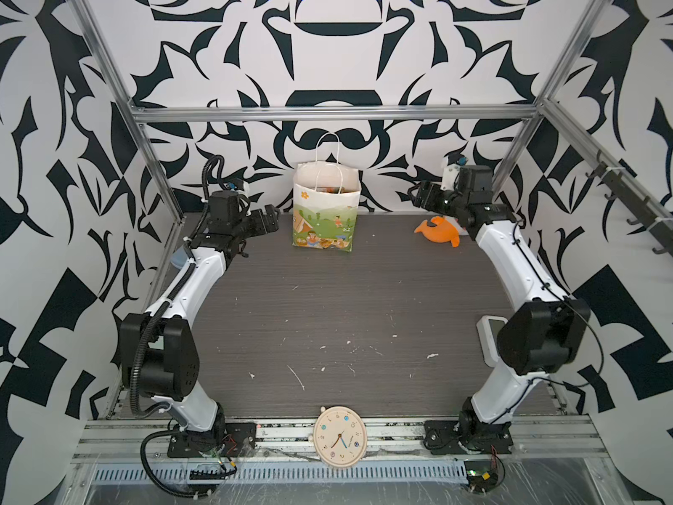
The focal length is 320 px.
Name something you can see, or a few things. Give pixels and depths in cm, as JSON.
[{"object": "round wooden clock", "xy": [339, 427], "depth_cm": 75.0}]
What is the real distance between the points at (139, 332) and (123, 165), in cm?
68.7
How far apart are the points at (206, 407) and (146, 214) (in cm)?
71.1
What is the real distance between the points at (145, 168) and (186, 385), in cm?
83.9
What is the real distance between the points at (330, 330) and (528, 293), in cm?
55.4
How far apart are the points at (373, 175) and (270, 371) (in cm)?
74.1
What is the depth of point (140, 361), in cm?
39.6
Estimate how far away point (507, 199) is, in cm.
112.1
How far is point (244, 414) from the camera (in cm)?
79.8
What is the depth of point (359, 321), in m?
0.946
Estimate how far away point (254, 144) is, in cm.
105.8
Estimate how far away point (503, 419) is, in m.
0.629
